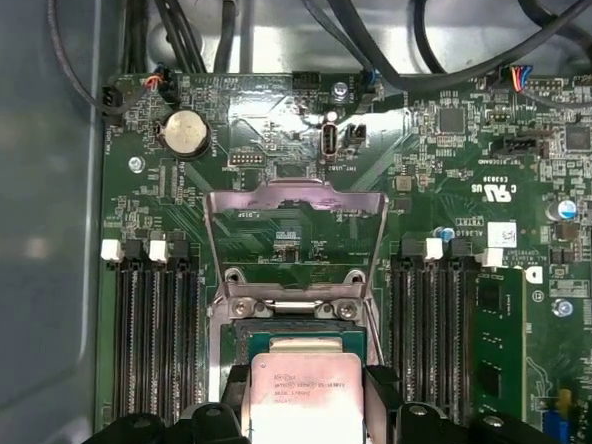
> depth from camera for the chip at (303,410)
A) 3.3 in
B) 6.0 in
B)
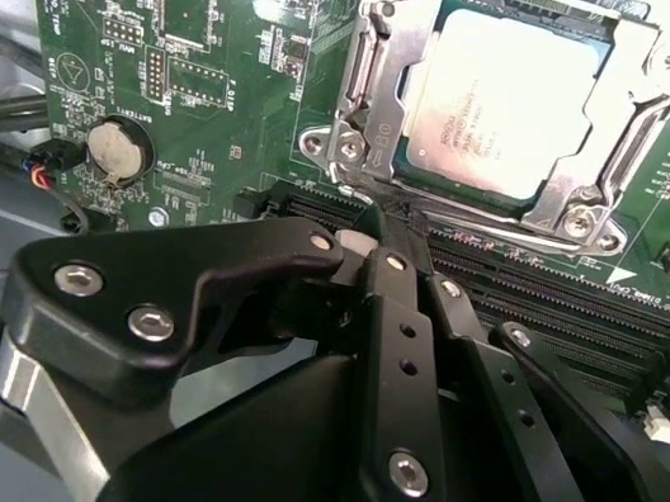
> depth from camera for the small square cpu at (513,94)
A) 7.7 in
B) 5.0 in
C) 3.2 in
B)
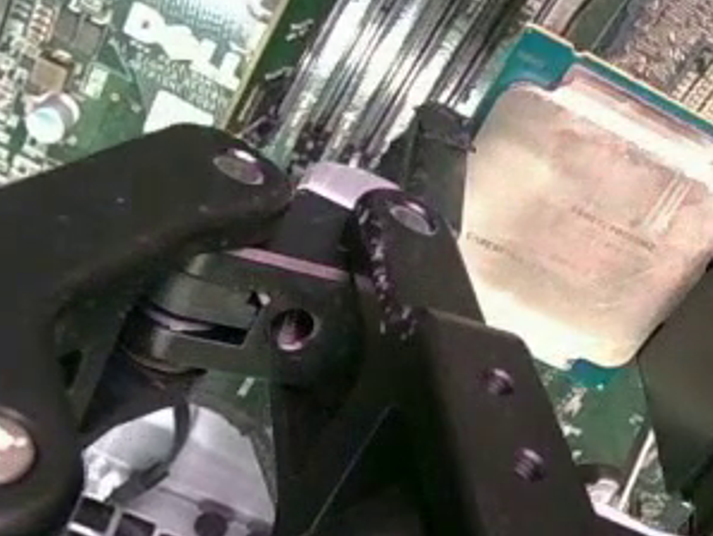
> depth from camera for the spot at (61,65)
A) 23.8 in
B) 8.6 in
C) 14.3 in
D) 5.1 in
B)
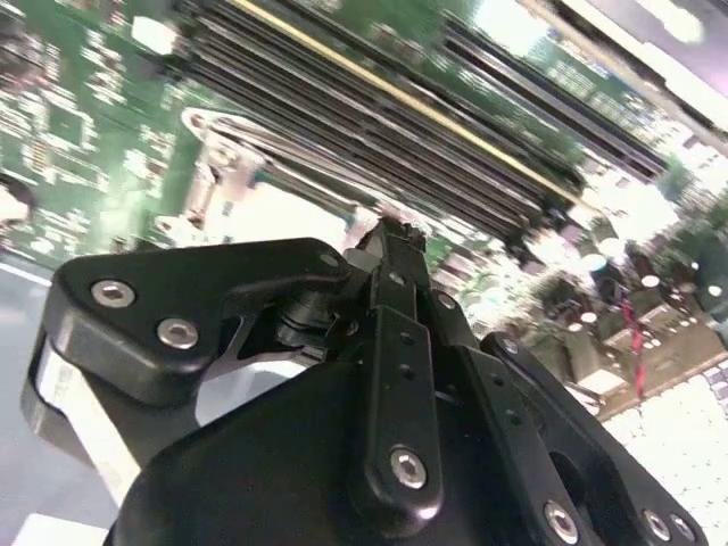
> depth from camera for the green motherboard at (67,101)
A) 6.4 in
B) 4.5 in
A)
